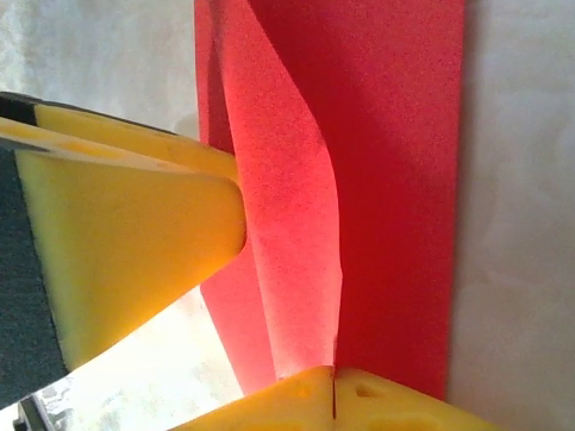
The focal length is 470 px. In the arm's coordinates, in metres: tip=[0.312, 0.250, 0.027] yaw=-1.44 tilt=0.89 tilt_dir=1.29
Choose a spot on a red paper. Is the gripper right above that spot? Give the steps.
Red paper: pixel (361, 18)
Going straight down, the gripper lands at: (377, 370)
Gap right in the image ≈ -0.005 m
Gap up in the image ≈ 0.074 m
Image right, in the arm's axes = (cos(yaw), sin(yaw)) = (cos(-1.44), sin(-1.44)) = (0.130, -0.991)
Image up, in the arm's axes = (-sin(yaw), cos(yaw)) = (0.991, 0.130)
Move = gap right * image right + gap up * image up = -0.005 * (0.130, -0.991) + 0.074 * (0.991, 0.130) = (0.073, 0.015) m
Target = tip + move = (0.312, 0.250) + (0.073, 0.015) = (0.385, 0.265) m
Distance to move = sqrt(0.073^2 + 0.015^2) = 0.075 m
Lined up (within 0.02 m)? 0.075 >= 0.02, so no
